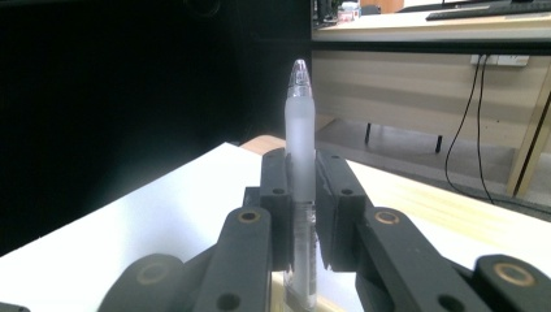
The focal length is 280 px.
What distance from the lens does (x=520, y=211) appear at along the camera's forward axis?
1163 millimetres

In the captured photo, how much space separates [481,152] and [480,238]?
1514 millimetres

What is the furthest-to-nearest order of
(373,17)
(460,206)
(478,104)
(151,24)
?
1. (373,17)
2. (478,104)
3. (151,24)
4. (460,206)

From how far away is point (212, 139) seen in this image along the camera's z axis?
131.3 centimetres

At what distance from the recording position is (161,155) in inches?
45.81

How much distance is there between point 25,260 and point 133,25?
0.895 metres

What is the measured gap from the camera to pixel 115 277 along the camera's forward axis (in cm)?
31.9

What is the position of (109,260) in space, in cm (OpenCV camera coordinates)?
(-20.1, 12.8, 34.2)

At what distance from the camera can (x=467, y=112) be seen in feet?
3.918

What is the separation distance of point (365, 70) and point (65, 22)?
1.242m

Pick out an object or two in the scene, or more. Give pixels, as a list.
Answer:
- frosted clear pen (299,117)

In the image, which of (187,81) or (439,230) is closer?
(439,230)

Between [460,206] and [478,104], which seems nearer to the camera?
[460,206]

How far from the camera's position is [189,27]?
1152mm

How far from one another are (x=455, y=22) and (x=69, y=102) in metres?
1.418

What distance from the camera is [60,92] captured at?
2.931ft

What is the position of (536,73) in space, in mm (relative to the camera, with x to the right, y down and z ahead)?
(949, -299, 1022)

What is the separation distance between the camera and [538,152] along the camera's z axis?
3.692 feet
